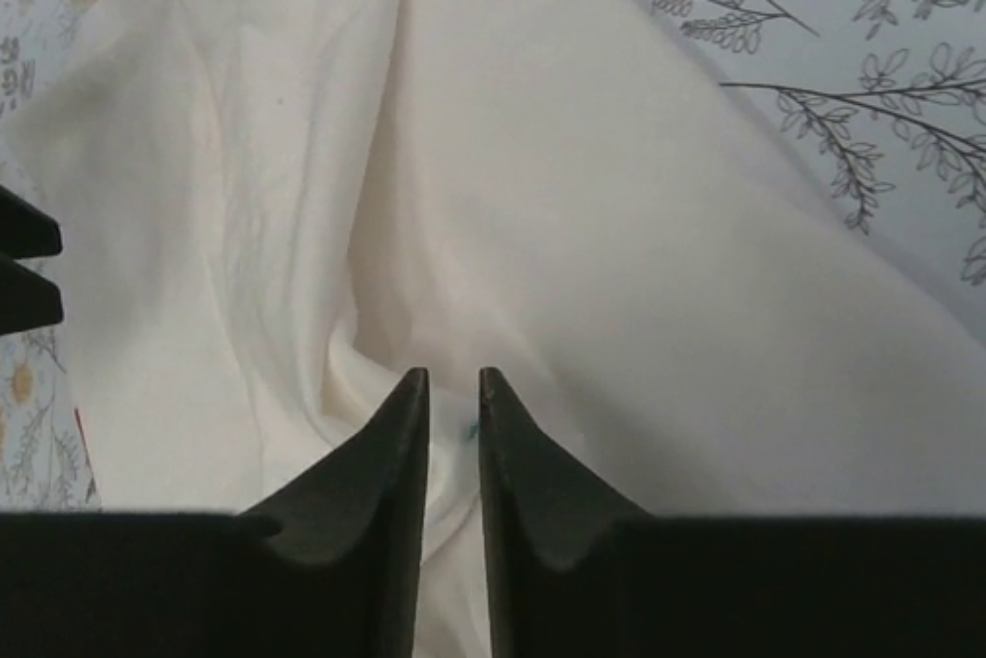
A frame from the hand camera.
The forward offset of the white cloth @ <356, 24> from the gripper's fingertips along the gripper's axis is 13 cm.
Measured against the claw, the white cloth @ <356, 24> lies left.
